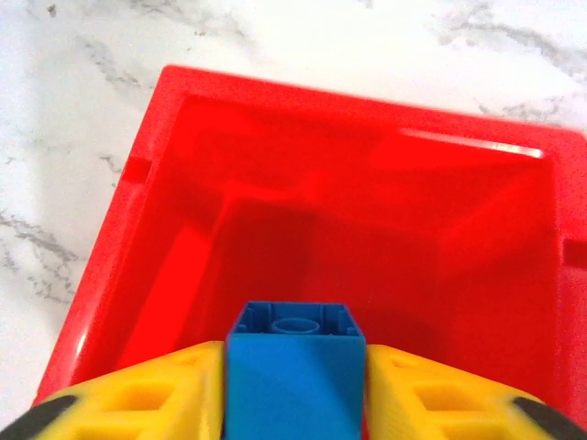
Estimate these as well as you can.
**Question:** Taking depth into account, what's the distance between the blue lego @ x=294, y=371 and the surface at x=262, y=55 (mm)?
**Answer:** 177 mm

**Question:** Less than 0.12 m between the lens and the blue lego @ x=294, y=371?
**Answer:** yes

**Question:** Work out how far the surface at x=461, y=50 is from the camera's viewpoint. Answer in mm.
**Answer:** Its depth is about 200 mm.

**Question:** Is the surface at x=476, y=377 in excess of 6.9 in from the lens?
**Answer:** no

